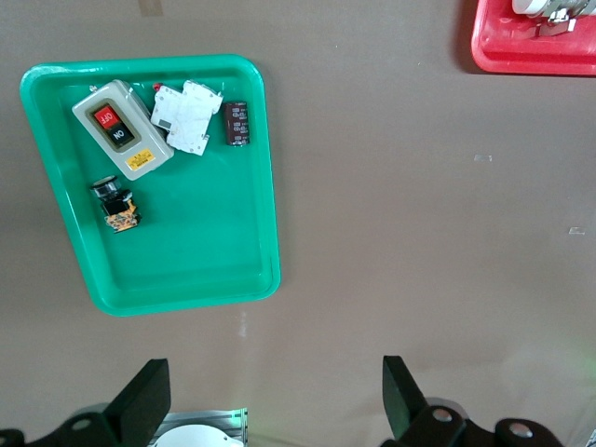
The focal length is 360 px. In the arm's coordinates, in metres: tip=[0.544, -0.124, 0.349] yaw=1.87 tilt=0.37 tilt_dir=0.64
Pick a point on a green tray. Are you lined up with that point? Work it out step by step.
Green tray: pixel (203, 249)
Where the gripper would land: (258, 167)
Offset right in the picture ≈ -0.086 m
Offset up in the picture ≈ -0.121 m
Picture right, in the arm's axes = (cos(yaw), sin(yaw)) = (cos(1.87), sin(1.87)) = (-0.295, 0.956)
Picture up, in the arm's axes = (-sin(yaw), cos(yaw)) = (-0.956, -0.295)
Move = offset right × picture right + offset up × picture up = -0.086 × (-0.295, 0.956) + (-0.121) × (-0.956, -0.295) = (0.141, -0.047) m
New position = tip + move = (0.544, -0.124) + (0.141, -0.047) = (0.685, -0.171) m
Length of the move = √(0.141² + (-0.047)²) = 0.149 m
Lined up (within 0.02 m)? 0.149 ≥ 0.02, so no
